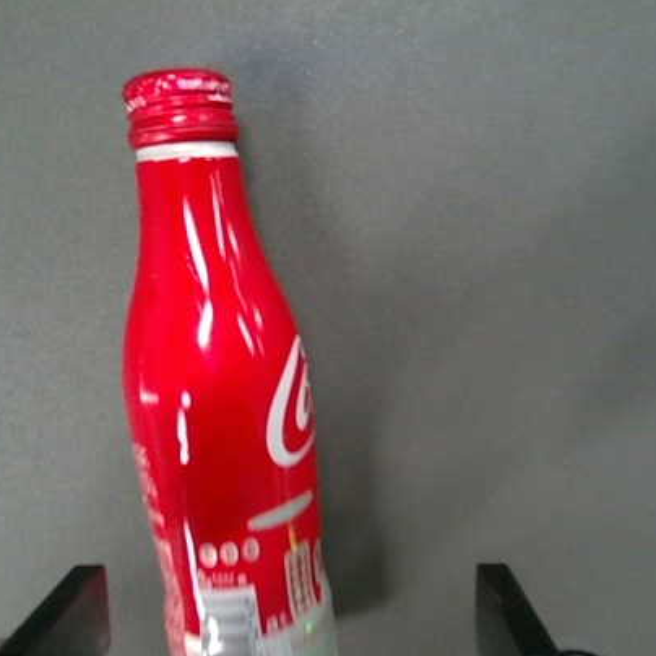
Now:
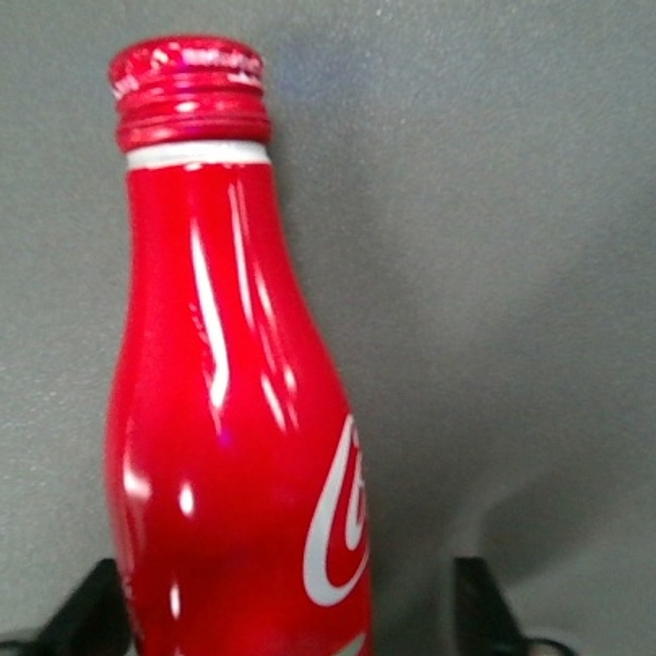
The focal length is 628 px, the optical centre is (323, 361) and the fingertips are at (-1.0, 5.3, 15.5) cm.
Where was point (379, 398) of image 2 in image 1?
[322, 331]
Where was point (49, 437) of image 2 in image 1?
[68, 367]
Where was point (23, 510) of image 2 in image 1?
[48, 426]
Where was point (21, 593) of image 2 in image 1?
[47, 493]
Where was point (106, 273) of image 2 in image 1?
[112, 238]
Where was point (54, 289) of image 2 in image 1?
[71, 252]
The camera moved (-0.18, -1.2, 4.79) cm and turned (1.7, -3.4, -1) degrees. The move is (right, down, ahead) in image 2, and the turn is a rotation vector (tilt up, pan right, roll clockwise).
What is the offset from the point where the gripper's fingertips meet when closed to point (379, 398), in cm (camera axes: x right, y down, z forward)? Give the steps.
In image 1: (322, 331)
Lens distortion: small
Without the rotation = (322, 331) rotated by (-1.7, 3.4, 1) degrees = (360, 350)
Disparity in y = 350 − 398 = -48 px
Pixels from centre = 350 − 361 = -11 px
Depth = (focal length × move down − pixels from centre × move ahead) ÷ disparity = (628 × (-1.2) − (-11) × 4.79) ÷ (-48) = (-753.6 − (-52.69)) ÷ (-48) = -700.91 ÷ (-48) = 14.6 cm
Right of the camera = (x − centre x) × depth ÷ focal length = (379 − 323) × 14.6 ÷ 628 = 1.3 cm
Down from the camera = (y − centre y) × depth ÷ focal length = (398 − 361) × 14.6 ÷ 628 = 0.9 cm
From the fingertips = (right, down, depth) − fingertips = (1.3, 0.9, 14.6) − (-1.0, 5.3, 15.5) = (2.3, -4.4, -0.9) cm
Between the fingers? no
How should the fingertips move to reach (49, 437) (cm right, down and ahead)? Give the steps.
In image 1: (68, 367)
Lens distortion: small
Without the rotation = (68, 367) rotated by (-1.7, 3.4, 1) degrees = (110, 381)
Disparity in x = 110 − 49 = 61 px
Pixels from centre = 110 − 323 = -213 px
Depth = (focal length × move right − pixels from centre × move ahead) ÷ disparity = (628 × (-0.18) − (-213) × 4.79) ÷ 61 = (-113.04 − (-1020.27)) ÷ 61 = 907.23 ÷ 61 = 14.9 cm
Right of the camera = (x − centre x) × depth ÷ focal length = (49 − 323) × 14.9 ÷ 628 = -6.5 cm
Down from the camera = (y − centre y) × depth ÷ focal length = (437 − 361) × 14.9 ÷ 628 = 1.8 cm
From the fingertips = (right, down, depth) − fingertips = (-6.5, 1.8, 14.9) − (-1.0, 5.3, 15.5) = (-5.5, -3.5, -0.6) cm
Between the fingers? no
